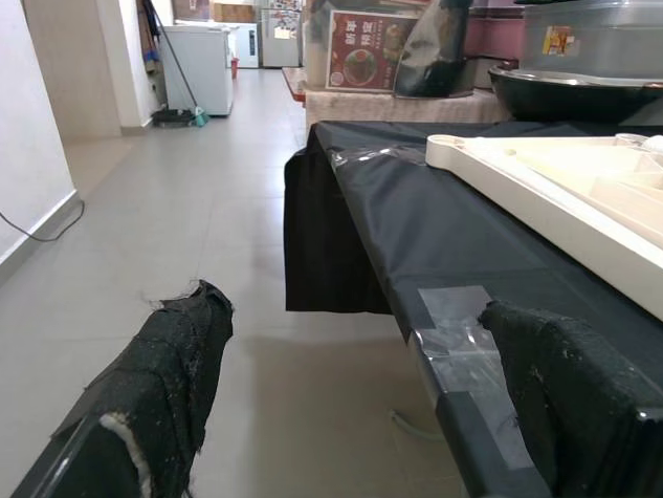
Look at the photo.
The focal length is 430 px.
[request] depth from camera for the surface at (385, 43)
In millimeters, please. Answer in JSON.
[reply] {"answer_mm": 1105}
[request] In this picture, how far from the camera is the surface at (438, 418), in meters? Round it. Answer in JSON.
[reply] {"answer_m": 0.24}
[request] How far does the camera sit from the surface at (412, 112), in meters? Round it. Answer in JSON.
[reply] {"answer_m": 1.16}
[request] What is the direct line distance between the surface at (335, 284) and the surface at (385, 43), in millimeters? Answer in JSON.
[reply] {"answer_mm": 637}
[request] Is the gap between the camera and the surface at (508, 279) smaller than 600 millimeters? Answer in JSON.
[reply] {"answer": true}
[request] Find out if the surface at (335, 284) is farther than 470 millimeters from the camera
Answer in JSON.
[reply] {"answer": true}
